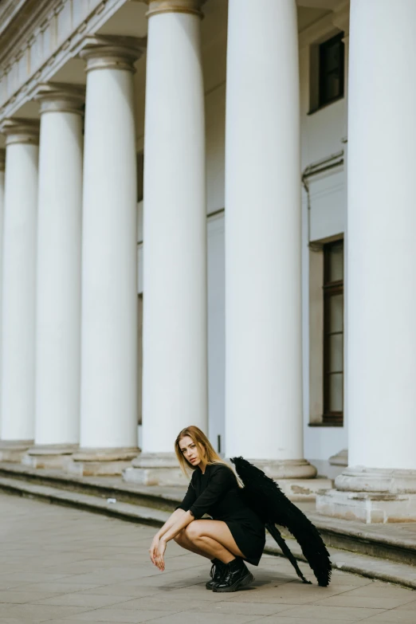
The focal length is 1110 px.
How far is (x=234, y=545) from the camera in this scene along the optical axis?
379 inches

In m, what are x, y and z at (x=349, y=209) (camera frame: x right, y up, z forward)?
(1.61, 1.16, 12.67)

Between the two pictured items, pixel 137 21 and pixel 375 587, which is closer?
pixel 375 587

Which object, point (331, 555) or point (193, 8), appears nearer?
point (331, 555)

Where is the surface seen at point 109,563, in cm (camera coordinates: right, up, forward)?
(-105, -268, 1188)

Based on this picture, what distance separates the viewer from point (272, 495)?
9688 millimetres

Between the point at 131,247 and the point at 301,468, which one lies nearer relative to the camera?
the point at 301,468

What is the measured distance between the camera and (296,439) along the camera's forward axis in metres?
15.0

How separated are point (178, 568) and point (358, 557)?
1851 millimetres

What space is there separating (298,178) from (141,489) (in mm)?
5318

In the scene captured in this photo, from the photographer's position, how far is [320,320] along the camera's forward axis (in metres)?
21.7

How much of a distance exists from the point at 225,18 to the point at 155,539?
14.5 m

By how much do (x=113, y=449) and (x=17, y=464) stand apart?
228 inches

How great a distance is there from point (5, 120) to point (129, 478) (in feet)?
38.7

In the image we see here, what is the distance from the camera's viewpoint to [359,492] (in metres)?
12.2

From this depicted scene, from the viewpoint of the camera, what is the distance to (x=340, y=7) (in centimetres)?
1852

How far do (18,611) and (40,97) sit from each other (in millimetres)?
16582

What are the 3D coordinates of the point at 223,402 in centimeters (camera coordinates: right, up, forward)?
(35, -204, 2498)

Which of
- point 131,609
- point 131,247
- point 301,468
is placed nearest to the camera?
point 131,609

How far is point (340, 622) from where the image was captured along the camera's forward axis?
8281 mm

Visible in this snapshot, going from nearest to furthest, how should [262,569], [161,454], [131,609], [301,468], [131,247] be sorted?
[131,609], [262,569], [301,468], [161,454], [131,247]

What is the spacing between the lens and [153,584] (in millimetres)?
10430

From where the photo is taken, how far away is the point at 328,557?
992cm
